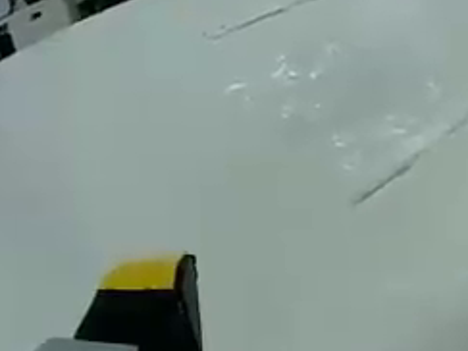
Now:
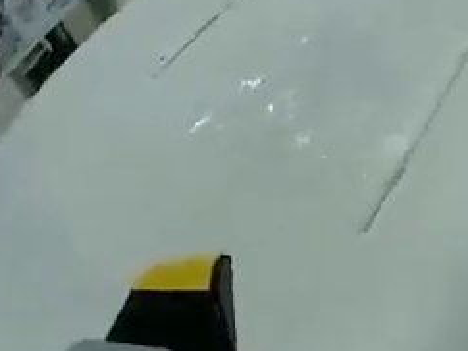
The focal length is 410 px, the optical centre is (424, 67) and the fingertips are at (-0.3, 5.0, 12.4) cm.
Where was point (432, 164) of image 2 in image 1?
[433, 174]
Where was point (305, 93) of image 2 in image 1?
[337, 92]
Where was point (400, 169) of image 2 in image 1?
[403, 169]
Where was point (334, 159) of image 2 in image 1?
[344, 150]
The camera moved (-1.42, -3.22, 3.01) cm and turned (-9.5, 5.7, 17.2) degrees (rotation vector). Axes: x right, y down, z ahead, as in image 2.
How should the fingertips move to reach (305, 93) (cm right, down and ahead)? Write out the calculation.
Match in image 1: (337, 92)
Lens distortion: small
With the camera's turn undone = (337, 92) rotated by (9.5, -5.7, -17.2) degrees = (295, 56)
Disparity in y = 56 - 93 = -37 px
Pixels from centre = 56 - 67 = -11 px
Depth = (focal length · move down - pixels from centre · move ahead) / disparity = (410 · (-3.22) - (-11) · 3.01) / (-37) = (-1320.2 - (-33.11)) / (-37) = -1287.09 / (-37) = 34.8 cm
Right of the camera ≈ -10.5 cm
Down from the camera ≈ 2.2 cm
From the fingertips = (right, down, depth) - fingertips = (-10.5, 2.2, 34.8) - (-0.3, 5.0, 12.4) = (-10.2, -2.8, 22.4) cm
If I closed now, would that point be between the fingertips? no
